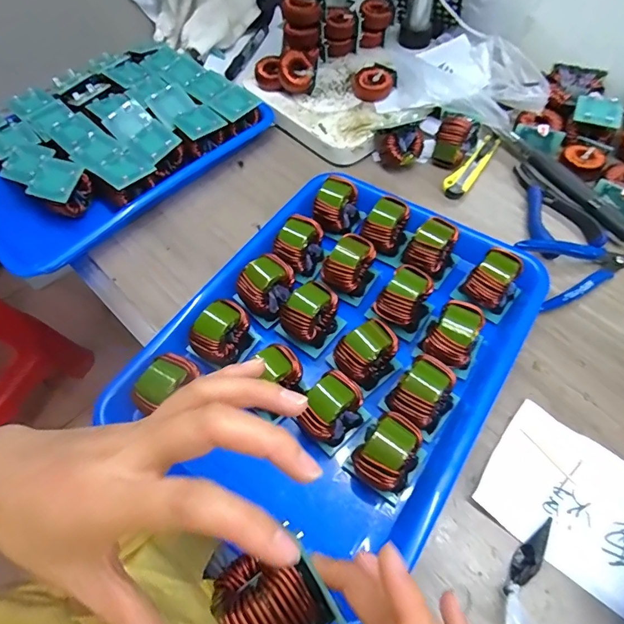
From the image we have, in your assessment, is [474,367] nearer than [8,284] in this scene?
Yes

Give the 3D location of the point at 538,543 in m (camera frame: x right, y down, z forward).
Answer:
(0.150, 0.154, 0.275)

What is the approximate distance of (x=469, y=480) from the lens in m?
0.303

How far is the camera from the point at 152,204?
1.448 feet

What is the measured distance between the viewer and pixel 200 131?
17.94 inches

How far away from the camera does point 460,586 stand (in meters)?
0.270

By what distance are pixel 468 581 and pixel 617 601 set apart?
0.295 ft

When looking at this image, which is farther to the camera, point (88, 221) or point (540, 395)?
point (88, 221)

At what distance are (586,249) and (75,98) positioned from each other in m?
0.603

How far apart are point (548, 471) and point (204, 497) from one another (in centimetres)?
27.2

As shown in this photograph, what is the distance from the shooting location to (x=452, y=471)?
10.98 inches

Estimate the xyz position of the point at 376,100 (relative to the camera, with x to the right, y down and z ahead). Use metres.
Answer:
(0.078, -0.256, 0.507)

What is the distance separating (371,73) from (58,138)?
0.370 m

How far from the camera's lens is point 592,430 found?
0.318m

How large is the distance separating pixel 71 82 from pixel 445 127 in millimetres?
446

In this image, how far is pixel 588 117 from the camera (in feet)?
1.497

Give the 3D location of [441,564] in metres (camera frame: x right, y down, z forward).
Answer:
(0.086, 0.169, 0.276)

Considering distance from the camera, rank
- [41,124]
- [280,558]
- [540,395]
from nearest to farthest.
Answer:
[280,558] → [540,395] → [41,124]

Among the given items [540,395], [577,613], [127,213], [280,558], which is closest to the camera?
[280,558]

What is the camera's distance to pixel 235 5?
0.627 m

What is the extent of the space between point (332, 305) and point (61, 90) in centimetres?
45.0

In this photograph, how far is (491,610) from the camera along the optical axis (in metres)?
0.262

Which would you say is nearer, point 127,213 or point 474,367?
point 474,367
